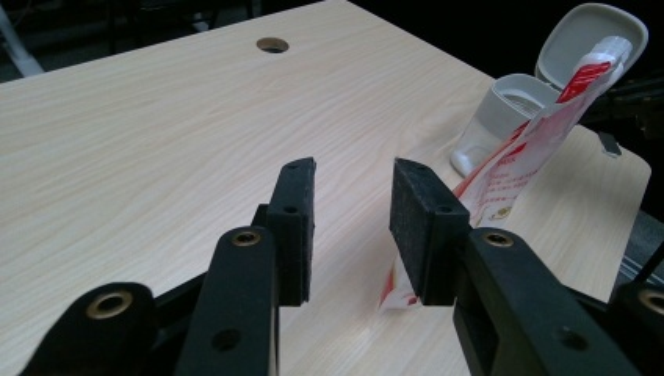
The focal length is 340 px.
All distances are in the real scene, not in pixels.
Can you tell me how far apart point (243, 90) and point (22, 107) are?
22.9 cm

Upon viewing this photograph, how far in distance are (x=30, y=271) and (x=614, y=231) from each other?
550mm

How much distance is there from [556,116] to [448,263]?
13.6 centimetres

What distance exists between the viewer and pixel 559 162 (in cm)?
44.0

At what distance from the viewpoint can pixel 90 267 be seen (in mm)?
259

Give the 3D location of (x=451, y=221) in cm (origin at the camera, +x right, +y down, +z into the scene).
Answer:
(2.8, 0.8, 8.0)

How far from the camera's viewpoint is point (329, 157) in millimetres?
378

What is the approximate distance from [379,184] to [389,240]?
0.070 meters

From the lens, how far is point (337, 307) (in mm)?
269

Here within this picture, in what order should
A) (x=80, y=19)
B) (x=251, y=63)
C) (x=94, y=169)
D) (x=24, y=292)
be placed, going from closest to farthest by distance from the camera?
(x=24, y=292)
(x=94, y=169)
(x=251, y=63)
(x=80, y=19)

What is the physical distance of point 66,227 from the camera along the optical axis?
27.6cm

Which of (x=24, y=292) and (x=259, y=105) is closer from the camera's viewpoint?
(x=24, y=292)

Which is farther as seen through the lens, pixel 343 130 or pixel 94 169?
pixel 343 130

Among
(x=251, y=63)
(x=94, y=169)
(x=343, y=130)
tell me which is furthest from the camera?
(x=251, y=63)

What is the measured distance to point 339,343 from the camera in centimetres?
25.2

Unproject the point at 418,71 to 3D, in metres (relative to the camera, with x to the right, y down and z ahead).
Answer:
(0.138, -0.185, 0.537)

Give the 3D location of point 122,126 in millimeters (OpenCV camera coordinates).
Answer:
(-222, -66, 359)

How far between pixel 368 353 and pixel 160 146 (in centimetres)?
28.0

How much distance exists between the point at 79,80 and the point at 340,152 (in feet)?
1.042

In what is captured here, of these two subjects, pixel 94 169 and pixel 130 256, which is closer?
pixel 130 256

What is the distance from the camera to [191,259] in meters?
0.276

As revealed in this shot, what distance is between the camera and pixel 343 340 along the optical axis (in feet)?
0.832

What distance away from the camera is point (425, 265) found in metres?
0.084
